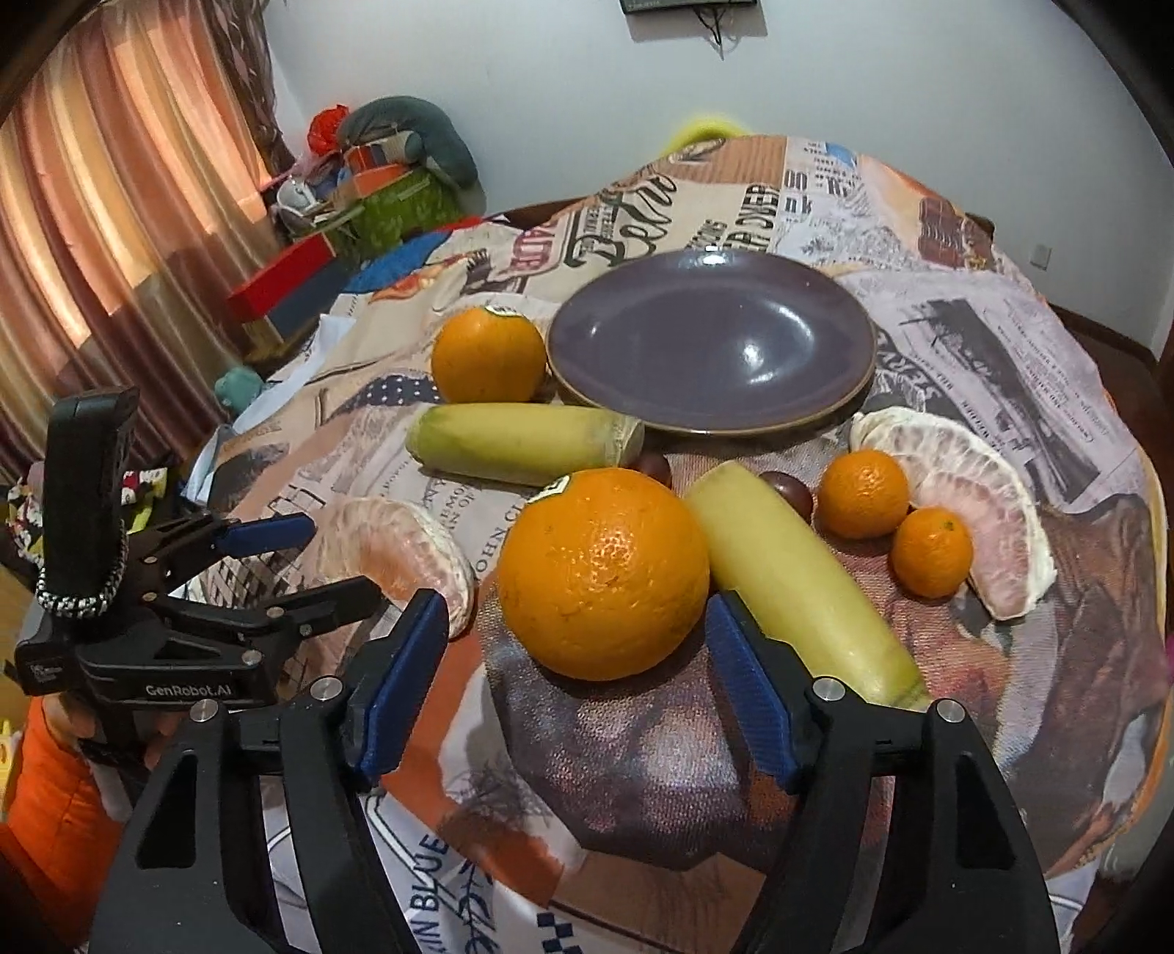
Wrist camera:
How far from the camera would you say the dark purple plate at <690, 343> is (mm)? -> Maybe 252 mm.
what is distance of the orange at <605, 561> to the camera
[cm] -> The camera is 12 cm from the orange at <605, 561>.
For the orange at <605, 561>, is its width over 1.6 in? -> Yes
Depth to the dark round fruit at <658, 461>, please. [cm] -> Roughly 18 cm from the viewpoint.
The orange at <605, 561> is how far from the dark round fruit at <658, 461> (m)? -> About 0.08 m apart.
